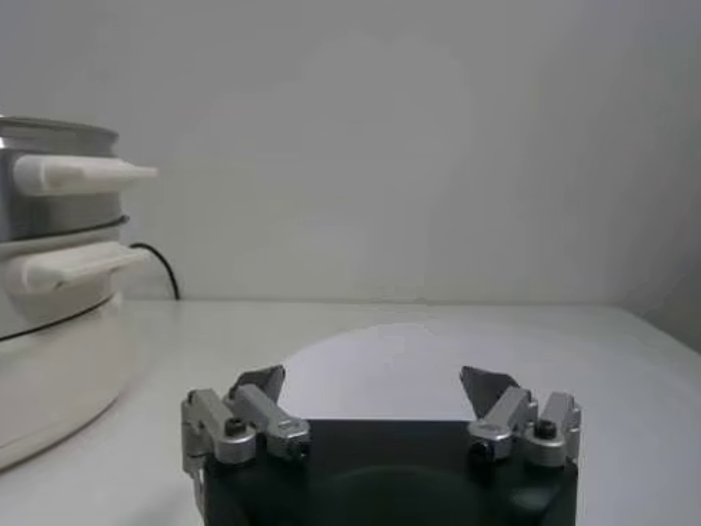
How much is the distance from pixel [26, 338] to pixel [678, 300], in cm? 73.5 centimeters.
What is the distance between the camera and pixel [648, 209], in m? 0.610 meters.
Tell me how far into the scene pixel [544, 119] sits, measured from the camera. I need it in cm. 59.8 centimeters.
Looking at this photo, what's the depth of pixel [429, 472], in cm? 13.5 centimeters.
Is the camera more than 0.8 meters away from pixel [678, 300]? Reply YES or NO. NO.
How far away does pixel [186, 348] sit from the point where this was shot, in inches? 20.1 inches.
